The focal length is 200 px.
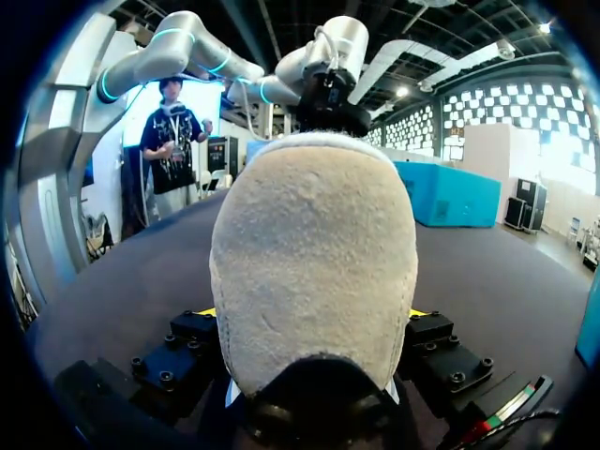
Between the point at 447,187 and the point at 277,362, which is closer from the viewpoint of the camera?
the point at 277,362

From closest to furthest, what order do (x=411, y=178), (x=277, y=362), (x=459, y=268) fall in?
(x=277, y=362) → (x=459, y=268) → (x=411, y=178)

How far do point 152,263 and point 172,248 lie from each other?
52 millimetres

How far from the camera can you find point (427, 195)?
1.264ft

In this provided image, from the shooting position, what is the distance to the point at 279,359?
1.81 inches

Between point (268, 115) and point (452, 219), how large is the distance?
596.4 cm

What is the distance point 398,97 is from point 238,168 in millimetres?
5905

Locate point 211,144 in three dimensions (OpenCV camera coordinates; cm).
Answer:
(-251.7, -212.6, 409.2)

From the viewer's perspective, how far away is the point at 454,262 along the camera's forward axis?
234 millimetres

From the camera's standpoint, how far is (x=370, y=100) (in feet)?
19.91

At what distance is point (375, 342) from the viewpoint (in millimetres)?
51

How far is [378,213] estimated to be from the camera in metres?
0.05

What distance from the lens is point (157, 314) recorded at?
0.12 m

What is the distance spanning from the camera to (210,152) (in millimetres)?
4097

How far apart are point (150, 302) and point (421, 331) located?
0.22m

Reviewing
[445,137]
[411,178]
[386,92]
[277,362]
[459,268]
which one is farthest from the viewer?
[386,92]

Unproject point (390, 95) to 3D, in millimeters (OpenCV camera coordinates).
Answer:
(2741, -4803, 5394)

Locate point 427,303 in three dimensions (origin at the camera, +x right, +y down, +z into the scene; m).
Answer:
(0.112, 0.071, 0.159)

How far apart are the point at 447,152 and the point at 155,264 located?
22.270ft

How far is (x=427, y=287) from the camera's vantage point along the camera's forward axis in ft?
0.60

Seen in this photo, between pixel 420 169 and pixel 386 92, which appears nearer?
pixel 420 169

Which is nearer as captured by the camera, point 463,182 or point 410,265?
point 410,265

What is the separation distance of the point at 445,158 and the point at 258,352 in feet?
22.16
